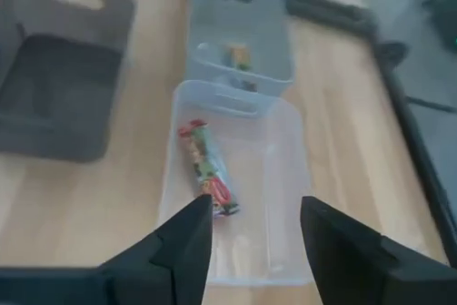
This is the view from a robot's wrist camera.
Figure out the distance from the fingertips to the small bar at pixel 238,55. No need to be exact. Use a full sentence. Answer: The small bar at pixel 238,55 sits 38 cm from the gripper's fingertips.
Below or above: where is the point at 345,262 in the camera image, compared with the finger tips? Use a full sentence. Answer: The point at 345,262 appears below the finger tips in the camera image.
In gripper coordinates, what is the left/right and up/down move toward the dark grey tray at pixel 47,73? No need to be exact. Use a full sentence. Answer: In gripper coordinates, pointing the fingers straight at the dark grey tray at pixel 47,73 calls for a shift of 22 cm left and 4 cm up.
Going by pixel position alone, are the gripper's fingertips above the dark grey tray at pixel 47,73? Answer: No.
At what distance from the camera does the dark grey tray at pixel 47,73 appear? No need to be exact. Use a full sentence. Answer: Measured from the camera, the dark grey tray at pixel 47,73 is 34 cm away.
